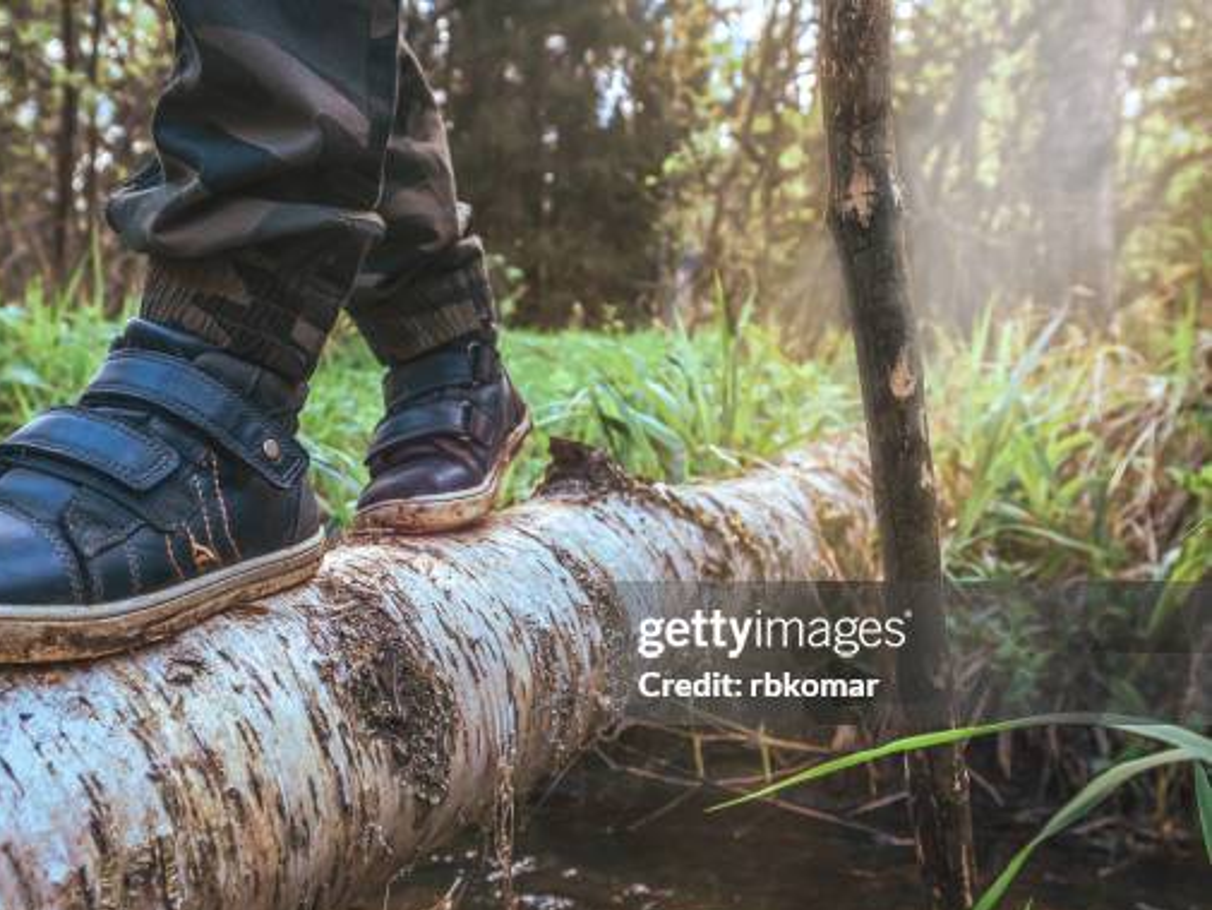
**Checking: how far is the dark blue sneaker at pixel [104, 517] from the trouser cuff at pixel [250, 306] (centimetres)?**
Just about 12.4 cm.

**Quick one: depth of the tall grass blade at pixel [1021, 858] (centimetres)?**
It's 44.5 cm away.

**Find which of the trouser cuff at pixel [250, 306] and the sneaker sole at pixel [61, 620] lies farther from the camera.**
The trouser cuff is more distant.

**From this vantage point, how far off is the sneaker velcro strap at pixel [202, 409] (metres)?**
It's about 0.547 m away.

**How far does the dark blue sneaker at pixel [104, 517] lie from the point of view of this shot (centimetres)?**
50.6 cm or so.

